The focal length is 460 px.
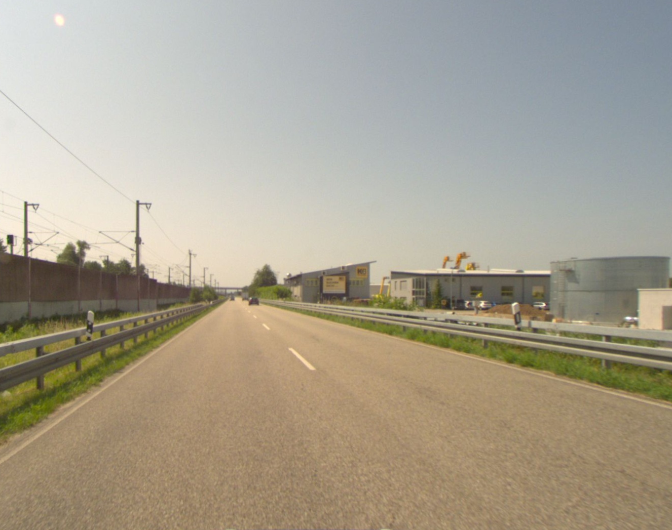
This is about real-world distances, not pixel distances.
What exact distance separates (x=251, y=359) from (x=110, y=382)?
403 centimetres

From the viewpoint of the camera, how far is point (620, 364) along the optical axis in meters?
8.77

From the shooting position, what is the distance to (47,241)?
44.6m

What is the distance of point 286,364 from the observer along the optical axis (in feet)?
35.5

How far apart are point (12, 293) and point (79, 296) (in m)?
9.18

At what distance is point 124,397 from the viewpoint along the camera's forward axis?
7.10 metres

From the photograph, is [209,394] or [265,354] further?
[265,354]

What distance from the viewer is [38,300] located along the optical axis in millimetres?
20879

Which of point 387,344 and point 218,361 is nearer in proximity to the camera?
point 218,361

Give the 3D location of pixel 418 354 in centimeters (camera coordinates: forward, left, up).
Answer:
(1311, -199, -243)

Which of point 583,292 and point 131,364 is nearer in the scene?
point 131,364

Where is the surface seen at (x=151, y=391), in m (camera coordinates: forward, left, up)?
(7.64, 3.35, -2.27)

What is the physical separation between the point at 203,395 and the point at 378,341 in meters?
9.65

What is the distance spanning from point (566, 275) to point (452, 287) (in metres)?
25.6

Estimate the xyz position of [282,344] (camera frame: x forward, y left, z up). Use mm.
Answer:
(15219, 1953, -2652)

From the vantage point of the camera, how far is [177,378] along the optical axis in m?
8.86

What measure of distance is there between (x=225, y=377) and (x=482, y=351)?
8.53 meters

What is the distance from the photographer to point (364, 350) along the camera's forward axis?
1363 centimetres

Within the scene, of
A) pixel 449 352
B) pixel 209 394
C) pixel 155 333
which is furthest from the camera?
pixel 155 333

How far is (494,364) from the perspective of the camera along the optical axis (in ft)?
37.5

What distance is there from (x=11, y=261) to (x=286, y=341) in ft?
43.7

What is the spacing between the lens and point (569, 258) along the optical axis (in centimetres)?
6101

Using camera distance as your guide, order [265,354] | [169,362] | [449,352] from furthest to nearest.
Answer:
1. [449,352]
2. [265,354]
3. [169,362]
